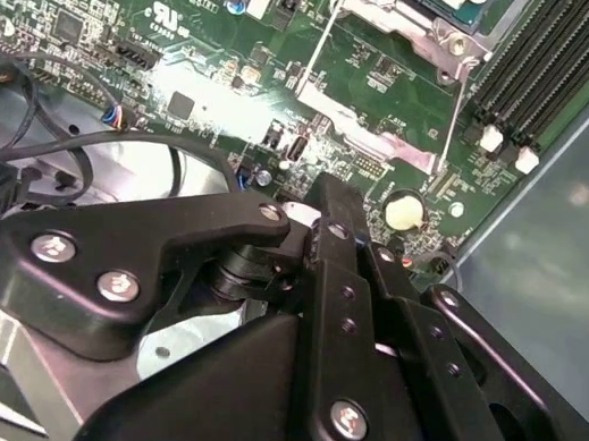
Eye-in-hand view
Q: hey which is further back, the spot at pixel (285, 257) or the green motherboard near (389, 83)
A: The green motherboard near (389, 83).
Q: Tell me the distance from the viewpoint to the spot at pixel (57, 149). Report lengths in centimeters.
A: Roughly 21.5 centimeters.
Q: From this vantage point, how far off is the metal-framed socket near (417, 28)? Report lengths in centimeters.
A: Roughly 19.0 centimeters.
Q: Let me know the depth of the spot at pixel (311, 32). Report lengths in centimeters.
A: Roughly 19.9 centimeters.
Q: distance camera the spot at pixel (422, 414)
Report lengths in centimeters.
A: Roughly 8.1 centimeters.
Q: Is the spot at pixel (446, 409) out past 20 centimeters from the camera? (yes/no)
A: No.
